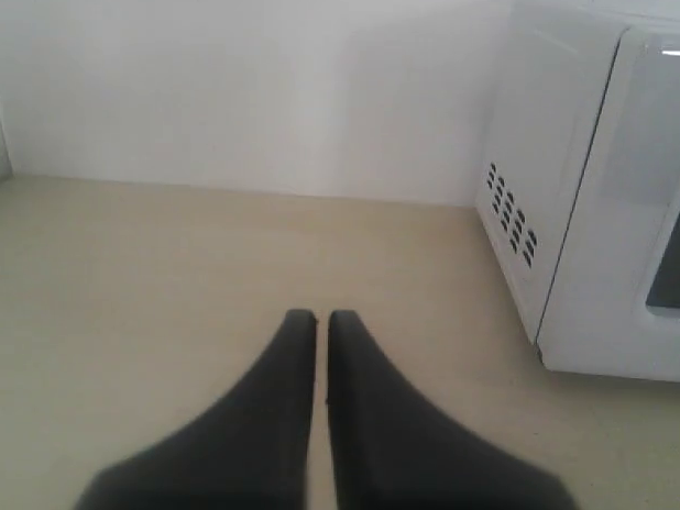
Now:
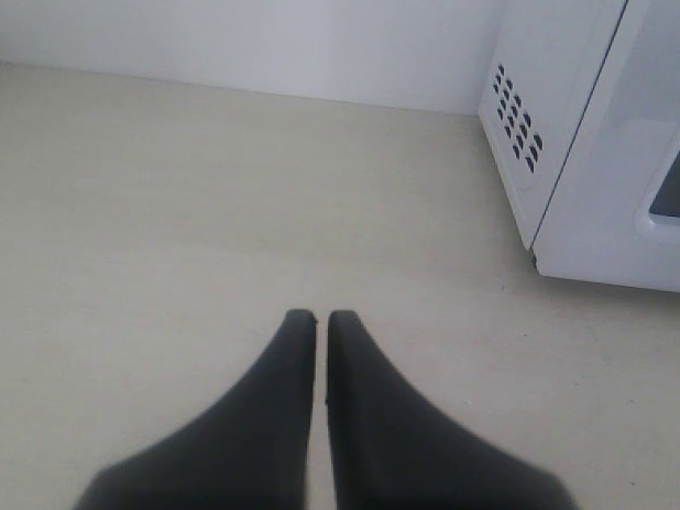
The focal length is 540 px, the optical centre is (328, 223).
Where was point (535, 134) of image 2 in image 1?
[529, 230]
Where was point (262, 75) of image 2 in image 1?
[267, 177]
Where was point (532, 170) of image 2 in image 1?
[529, 266]
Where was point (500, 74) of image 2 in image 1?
[492, 171]
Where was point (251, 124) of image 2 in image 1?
[257, 224]
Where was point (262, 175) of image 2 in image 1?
[268, 274]
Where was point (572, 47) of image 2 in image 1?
[556, 150]
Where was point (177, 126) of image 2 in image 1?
[186, 229]
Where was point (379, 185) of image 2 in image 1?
[382, 280]
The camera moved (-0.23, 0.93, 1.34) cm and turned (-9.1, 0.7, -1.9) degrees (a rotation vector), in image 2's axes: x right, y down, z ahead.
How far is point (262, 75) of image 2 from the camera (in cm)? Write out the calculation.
In image 1: (267, 177)
Lens distortion: small
With the camera's turn undone = (267, 177) rotated by (9.1, -0.7, 1.9) degrees = (262, 86)
Disparity in y = 86 − 75 = 11 px
Pixels from centre = 86 − 223 = -137 px
Depth = (focal length × move down − pixels from centre × move ahead) ÷ disparity = (540 × 0.93 − (-137) × 1.34) ÷ 11 = (502.2 − (-183.58)) ÷ 11 = 685.78 ÷ 11 = 62.3 cm
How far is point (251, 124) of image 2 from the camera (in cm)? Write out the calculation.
In image 1: (257, 224)
Lens distortion: small
With the camera's turn undone = (257, 224) rotated by (9.1, -0.7, 1.9) degrees = (251, 135)
Disparity in y = 135 − 124 = 11 px
Pixels from centre = 135 − 223 = -88 px
Depth = (focal length × move down − pixels from centre × move ahead) ÷ disparity = (540 × 0.93 − (-88) × 1.34) ÷ 11 = (502.2 − (-117.92)) ÷ 11 = 620.12 ÷ 11 = 56.4 cm
